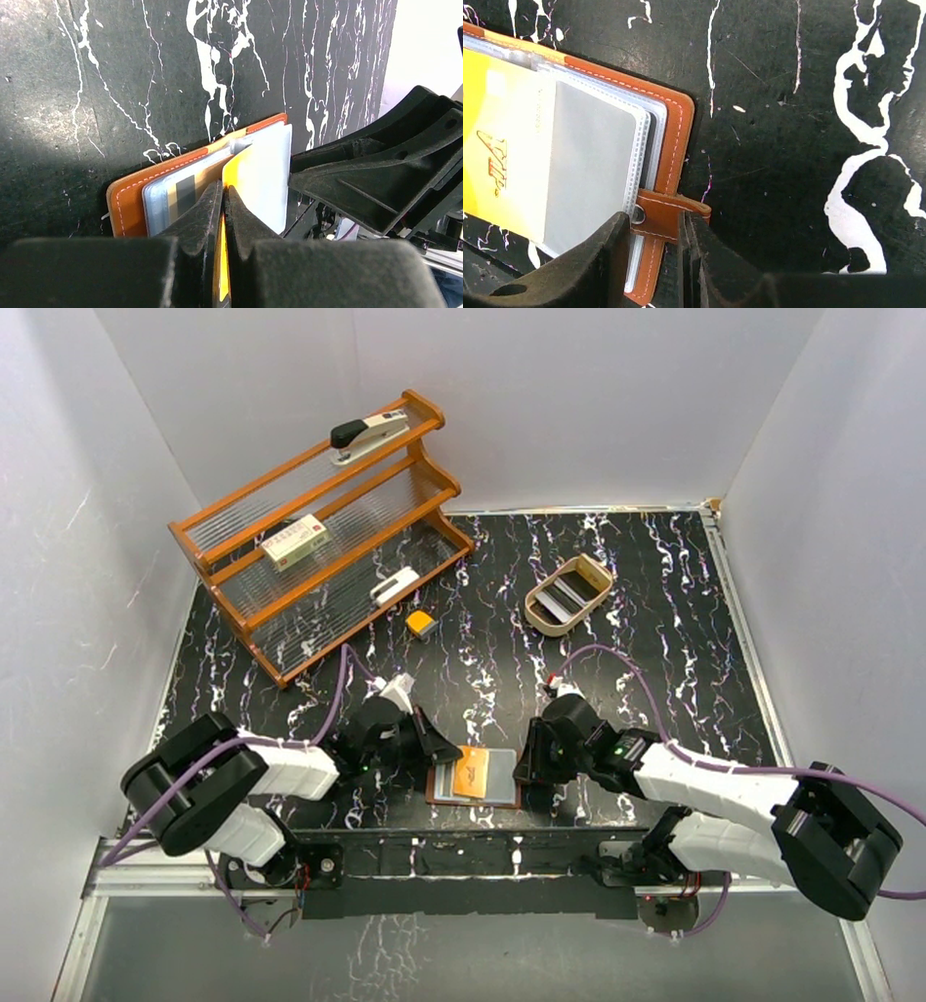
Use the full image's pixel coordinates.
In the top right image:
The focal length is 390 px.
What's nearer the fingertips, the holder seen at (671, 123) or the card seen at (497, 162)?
holder
